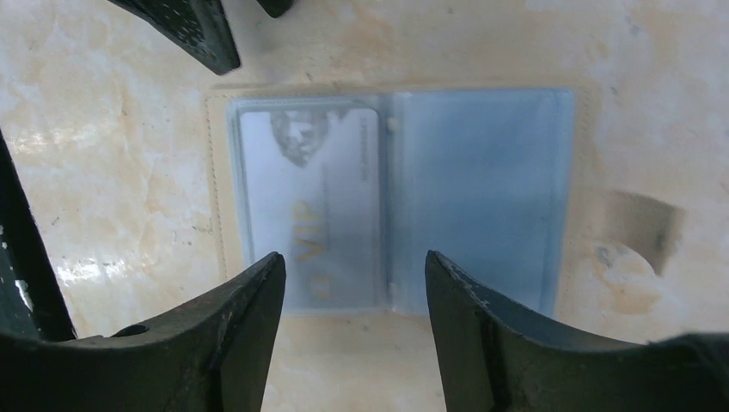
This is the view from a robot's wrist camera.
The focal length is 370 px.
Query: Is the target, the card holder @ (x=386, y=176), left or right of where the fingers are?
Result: Should be right.
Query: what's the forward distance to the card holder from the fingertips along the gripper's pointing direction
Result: Roughly 1.1 in ahead of the tips.
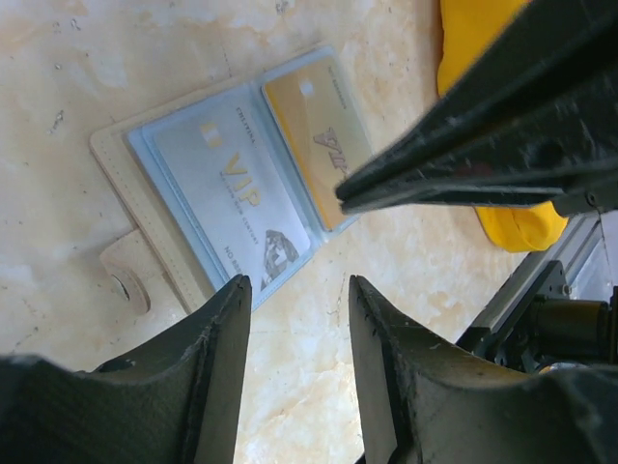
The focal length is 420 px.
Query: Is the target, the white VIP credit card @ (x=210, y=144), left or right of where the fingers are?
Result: Should be left.
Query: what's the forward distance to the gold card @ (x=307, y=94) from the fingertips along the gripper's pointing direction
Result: Roughly 4.7 in ahead of the tips.
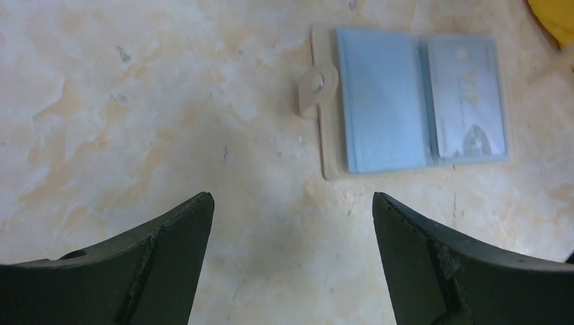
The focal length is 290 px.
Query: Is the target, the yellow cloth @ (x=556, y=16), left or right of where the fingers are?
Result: Should be right.
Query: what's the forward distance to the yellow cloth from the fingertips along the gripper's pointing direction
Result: Roughly 6.2 in ahead of the tips.
